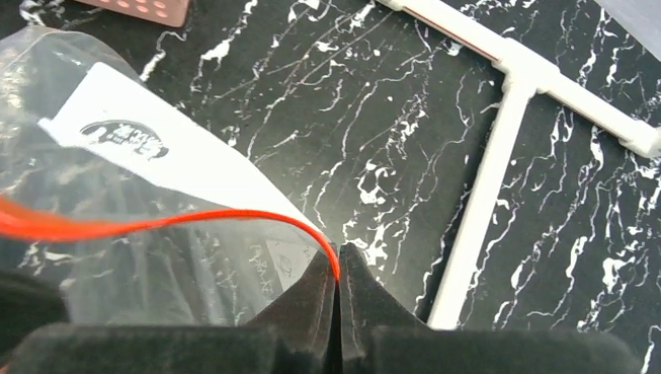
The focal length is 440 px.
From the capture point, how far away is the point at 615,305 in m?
0.48

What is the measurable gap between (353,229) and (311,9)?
218mm

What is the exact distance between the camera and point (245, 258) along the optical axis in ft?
1.24

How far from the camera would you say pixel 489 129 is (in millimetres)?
471

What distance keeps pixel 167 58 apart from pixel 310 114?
0.439 feet

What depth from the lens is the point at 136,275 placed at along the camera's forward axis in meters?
0.35

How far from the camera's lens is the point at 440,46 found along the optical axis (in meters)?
0.47

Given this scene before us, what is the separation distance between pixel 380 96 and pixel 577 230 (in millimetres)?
273

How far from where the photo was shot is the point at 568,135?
0.50 meters

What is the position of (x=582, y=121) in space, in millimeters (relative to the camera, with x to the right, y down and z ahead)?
(299, -78, 510)

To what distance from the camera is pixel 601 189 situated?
0.50m

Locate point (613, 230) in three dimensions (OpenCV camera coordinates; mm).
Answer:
(332, 51, 500)

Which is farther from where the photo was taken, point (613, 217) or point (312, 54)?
point (613, 217)

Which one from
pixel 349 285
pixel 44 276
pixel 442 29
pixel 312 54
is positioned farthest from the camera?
pixel 442 29

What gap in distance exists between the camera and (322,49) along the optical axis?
1.411 ft

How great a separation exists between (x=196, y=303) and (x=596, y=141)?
47.7cm

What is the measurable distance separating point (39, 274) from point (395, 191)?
305mm

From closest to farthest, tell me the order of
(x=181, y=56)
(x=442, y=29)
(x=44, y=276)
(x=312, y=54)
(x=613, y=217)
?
(x=44, y=276) < (x=181, y=56) < (x=312, y=54) < (x=442, y=29) < (x=613, y=217)

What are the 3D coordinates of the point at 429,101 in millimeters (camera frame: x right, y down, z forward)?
(103, -88, 455)

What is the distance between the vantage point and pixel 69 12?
1.218ft

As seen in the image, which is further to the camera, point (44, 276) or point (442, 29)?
point (442, 29)

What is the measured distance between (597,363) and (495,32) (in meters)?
0.49

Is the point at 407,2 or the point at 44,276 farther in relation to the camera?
the point at 407,2
